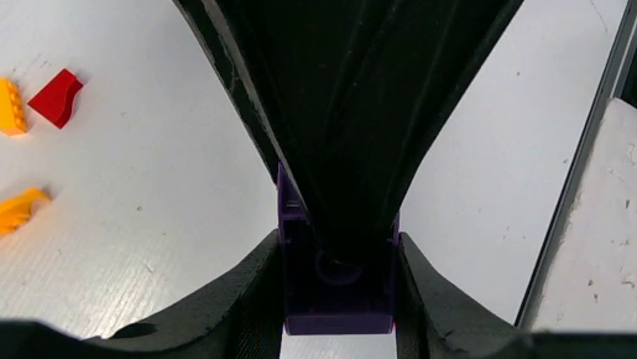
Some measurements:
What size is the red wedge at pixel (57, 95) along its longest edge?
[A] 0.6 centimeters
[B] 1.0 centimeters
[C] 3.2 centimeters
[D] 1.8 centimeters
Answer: [C] 3.2 centimeters
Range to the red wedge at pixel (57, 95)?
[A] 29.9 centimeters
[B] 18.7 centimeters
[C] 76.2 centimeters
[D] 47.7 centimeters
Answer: [A] 29.9 centimeters
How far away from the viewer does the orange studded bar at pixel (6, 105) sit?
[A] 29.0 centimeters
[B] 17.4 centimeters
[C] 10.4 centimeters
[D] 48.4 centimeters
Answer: [A] 29.0 centimeters
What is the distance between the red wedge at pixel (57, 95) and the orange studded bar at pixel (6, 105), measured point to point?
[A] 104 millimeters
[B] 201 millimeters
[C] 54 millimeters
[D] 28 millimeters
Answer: [D] 28 millimeters
